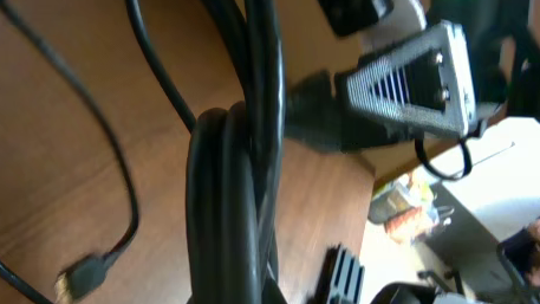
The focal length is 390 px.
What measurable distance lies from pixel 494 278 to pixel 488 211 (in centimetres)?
42.2

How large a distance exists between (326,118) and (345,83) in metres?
0.085

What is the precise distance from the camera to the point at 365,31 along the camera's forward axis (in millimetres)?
293

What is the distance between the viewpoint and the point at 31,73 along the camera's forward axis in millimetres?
447

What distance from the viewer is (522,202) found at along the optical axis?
2.379m

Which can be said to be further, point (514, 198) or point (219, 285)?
point (514, 198)

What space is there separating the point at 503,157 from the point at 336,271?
2195mm

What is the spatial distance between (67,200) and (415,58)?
35.1 centimetres

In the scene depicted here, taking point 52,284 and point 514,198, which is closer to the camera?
point 52,284

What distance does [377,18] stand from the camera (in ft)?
0.896

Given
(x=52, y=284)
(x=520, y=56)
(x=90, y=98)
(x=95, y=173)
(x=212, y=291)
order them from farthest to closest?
(x=90, y=98) → (x=95, y=173) → (x=52, y=284) → (x=520, y=56) → (x=212, y=291)

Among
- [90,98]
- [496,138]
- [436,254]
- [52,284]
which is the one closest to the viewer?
[52,284]

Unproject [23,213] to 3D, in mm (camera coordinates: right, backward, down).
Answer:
(-236, -349, 59)

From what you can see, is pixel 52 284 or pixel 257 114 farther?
pixel 52 284

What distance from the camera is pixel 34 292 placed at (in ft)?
1.040

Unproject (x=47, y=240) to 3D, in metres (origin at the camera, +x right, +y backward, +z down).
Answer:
(-0.212, -0.349, 0.085)

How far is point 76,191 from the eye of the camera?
39.9 cm

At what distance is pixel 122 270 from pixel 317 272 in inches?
11.81

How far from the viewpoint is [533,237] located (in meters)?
2.065

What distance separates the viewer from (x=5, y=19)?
18.44 inches

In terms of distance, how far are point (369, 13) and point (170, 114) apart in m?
0.368

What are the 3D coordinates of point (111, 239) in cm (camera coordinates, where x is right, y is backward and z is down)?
(-16.8, -39.3, 9.3)

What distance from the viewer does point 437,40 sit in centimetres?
22.4
